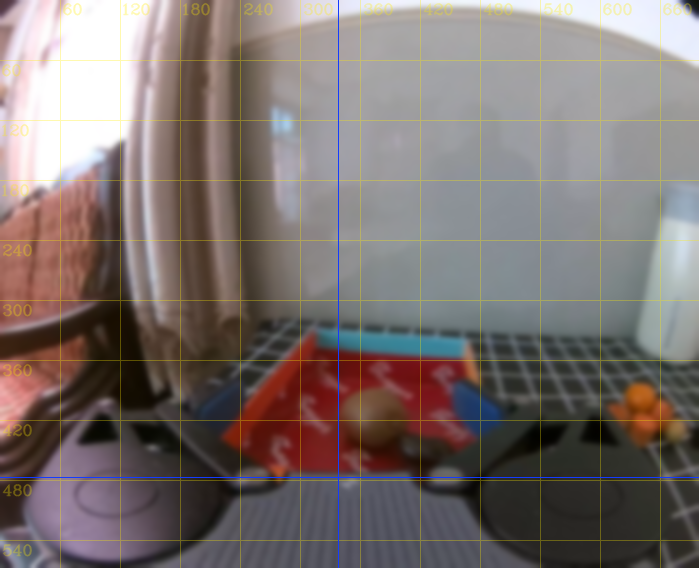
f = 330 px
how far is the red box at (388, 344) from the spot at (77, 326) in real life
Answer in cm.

Best guess: 49.9 cm.

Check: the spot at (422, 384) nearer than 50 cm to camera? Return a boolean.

true

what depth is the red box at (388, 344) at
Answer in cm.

Around 33.3 cm.

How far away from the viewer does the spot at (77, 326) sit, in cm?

40.7 cm, roughly.

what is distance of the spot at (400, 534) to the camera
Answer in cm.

4.3 cm.

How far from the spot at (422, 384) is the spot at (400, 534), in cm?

Around 30.2 cm, point to point.

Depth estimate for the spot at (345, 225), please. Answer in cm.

About 52.0 cm.

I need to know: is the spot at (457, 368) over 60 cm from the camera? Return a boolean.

false

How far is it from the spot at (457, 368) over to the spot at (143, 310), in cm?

About 49.0 cm.

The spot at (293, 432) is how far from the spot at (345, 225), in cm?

34.2 cm

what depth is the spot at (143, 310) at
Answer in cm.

The spot at (143, 310) sits about 48.0 cm away.

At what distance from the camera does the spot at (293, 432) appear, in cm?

26.2 cm, roughly.

